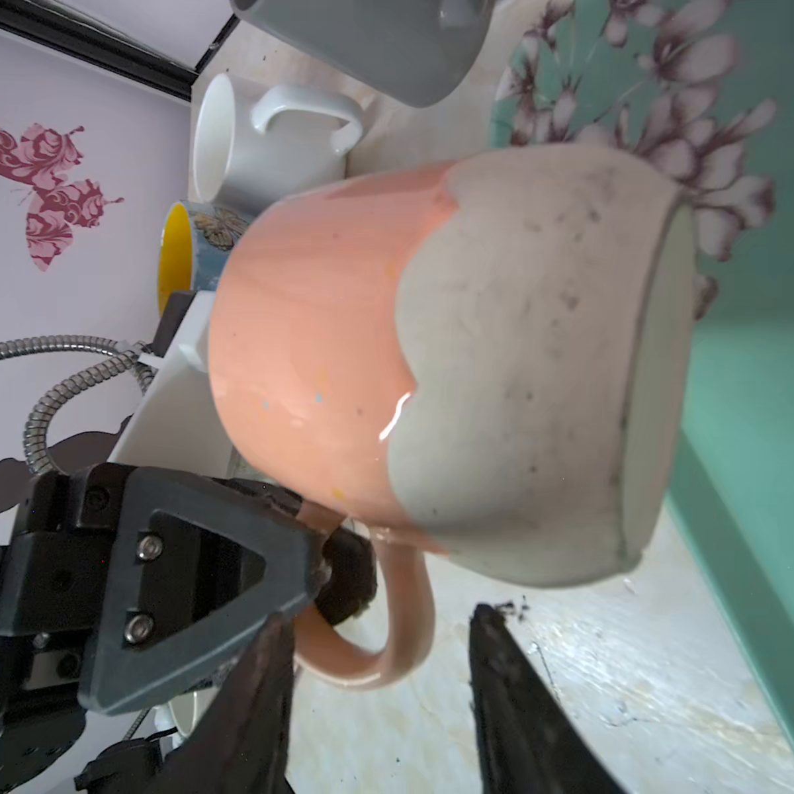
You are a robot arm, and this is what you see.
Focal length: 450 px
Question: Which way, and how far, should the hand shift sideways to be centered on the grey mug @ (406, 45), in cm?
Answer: Right 1.8 centimetres.

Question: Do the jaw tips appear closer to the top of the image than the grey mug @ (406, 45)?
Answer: No.

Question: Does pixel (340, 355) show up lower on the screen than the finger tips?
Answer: No.

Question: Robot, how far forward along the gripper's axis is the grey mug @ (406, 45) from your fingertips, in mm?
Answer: Around 205 millimetres.

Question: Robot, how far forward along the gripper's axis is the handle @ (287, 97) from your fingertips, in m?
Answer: Around 0.245 metres.

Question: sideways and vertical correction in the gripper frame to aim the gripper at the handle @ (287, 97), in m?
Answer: Left 0.049 metres and up 0.107 metres.

